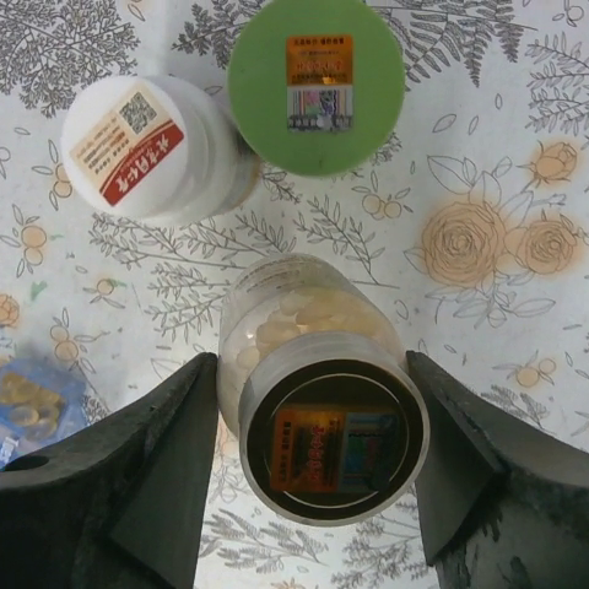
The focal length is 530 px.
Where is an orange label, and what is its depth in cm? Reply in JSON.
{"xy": [318, 52], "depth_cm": 14.4}
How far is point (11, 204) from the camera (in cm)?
26.2
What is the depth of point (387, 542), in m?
0.30
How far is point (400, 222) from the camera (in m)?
0.26
